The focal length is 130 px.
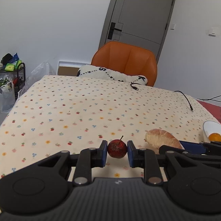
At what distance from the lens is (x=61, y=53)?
1441 mm

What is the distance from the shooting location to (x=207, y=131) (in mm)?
271

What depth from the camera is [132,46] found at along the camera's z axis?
89.1cm

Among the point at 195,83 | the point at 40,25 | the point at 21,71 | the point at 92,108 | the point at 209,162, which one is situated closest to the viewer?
the point at 209,162

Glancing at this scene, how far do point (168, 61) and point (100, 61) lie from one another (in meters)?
1.072

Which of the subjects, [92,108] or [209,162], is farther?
[92,108]

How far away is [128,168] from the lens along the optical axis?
0.174 m

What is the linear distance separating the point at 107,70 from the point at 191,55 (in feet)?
3.207

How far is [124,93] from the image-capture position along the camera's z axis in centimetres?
40.6

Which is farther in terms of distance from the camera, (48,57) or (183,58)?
(48,57)

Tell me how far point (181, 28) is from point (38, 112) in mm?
1743

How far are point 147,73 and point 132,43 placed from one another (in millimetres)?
943

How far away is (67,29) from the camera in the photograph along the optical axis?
1281 mm

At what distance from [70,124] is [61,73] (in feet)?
4.785

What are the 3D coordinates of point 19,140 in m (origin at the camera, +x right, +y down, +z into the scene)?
(-0.154, 0.048, 0.168)

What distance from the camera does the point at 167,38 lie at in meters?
1.449

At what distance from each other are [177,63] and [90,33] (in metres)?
1.135

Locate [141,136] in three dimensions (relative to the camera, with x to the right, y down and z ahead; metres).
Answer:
(0.062, 0.052, 0.244)

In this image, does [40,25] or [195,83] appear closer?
[195,83]

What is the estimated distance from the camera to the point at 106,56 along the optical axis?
34.16 inches

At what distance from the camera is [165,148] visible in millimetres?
160

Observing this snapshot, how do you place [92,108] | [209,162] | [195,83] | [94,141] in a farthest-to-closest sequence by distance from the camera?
[195,83], [92,108], [94,141], [209,162]

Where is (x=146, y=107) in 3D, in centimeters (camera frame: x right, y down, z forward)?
(10.3, -0.9, 35.7)
